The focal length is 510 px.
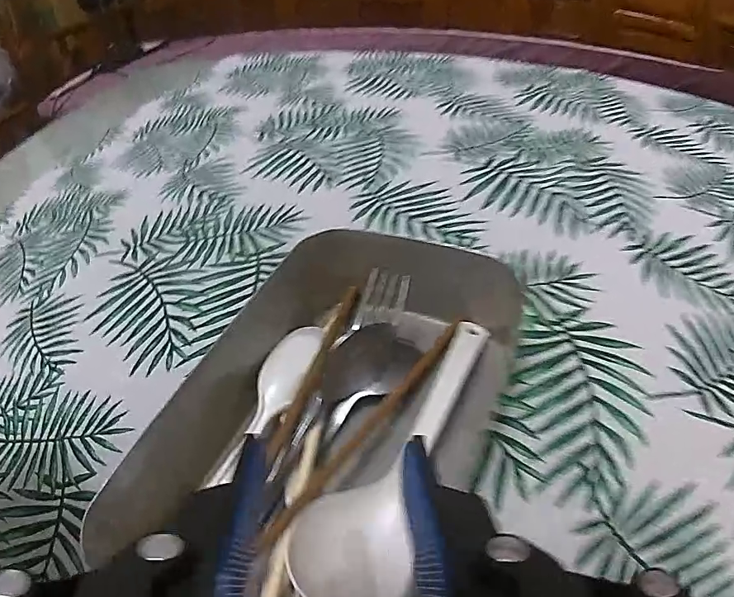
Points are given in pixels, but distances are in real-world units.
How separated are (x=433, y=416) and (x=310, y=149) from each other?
0.335 metres

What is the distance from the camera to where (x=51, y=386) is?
28.9 cm

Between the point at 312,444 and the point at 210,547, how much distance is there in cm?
14.0

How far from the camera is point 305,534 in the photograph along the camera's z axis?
18.0cm

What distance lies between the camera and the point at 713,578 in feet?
0.523

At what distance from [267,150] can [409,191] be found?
0.173 meters

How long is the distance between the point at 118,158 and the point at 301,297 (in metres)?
0.418

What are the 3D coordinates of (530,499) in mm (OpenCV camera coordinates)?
(74, 88, 206)

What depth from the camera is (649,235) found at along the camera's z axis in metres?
0.329

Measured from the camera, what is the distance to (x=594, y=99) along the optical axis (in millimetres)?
517

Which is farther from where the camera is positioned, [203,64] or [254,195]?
[203,64]

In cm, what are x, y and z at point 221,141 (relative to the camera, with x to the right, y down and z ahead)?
(-15.8, -17.5, 52.8)

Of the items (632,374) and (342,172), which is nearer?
(632,374)

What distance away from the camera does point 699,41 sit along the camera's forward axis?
904 mm

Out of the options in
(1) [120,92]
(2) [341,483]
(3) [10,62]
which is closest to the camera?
(2) [341,483]

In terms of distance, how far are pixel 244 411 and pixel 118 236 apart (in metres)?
0.256

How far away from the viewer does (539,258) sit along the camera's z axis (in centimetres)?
32.2

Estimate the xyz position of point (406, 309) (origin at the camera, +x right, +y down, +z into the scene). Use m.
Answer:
(0.023, 0.006, 0.292)

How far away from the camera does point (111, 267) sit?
14.85 inches

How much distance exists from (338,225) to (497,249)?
118mm

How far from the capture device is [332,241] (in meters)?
0.275

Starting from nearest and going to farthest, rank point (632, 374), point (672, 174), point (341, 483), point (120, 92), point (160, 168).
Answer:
point (341, 483) → point (632, 374) → point (672, 174) → point (160, 168) → point (120, 92)
